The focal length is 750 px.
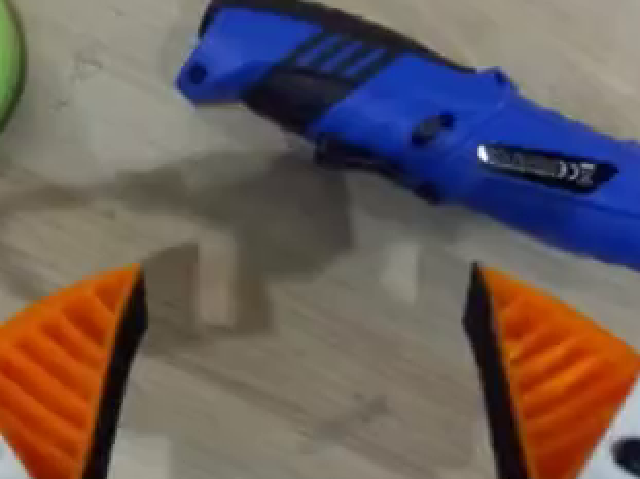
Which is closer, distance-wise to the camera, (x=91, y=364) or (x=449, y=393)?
(x=91, y=364)

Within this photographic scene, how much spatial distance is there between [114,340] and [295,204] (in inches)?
7.03

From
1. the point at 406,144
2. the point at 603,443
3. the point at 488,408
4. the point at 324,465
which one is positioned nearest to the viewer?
the point at 603,443

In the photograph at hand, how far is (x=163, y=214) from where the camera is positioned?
0.953ft

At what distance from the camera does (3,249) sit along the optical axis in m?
0.280

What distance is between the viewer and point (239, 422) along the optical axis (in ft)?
0.980

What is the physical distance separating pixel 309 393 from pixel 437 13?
16.2 centimetres

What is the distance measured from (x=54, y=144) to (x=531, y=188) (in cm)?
17.7

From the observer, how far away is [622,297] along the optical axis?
12.74 inches

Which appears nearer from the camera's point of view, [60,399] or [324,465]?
[60,399]

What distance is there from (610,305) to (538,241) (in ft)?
0.181

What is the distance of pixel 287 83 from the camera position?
0.255 meters

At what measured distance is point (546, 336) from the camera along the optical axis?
12.9 cm

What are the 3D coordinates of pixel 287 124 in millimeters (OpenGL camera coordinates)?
(-12, 40, -264)

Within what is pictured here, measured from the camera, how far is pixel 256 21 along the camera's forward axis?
0.838 feet

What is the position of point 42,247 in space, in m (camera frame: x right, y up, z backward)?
(-0.106, -0.003, -0.283)

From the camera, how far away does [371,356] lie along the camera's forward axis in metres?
0.306

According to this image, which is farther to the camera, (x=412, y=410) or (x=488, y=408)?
(x=412, y=410)

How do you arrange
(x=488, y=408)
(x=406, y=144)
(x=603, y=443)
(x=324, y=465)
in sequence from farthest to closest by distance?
(x=324, y=465) > (x=406, y=144) > (x=488, y=408) > (x=603, y=443)

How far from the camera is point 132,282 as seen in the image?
0.142 meters

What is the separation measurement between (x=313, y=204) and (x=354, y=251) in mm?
25

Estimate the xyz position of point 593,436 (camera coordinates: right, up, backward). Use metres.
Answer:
(0.038, -0.027, -0.105)

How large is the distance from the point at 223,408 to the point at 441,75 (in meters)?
0.152
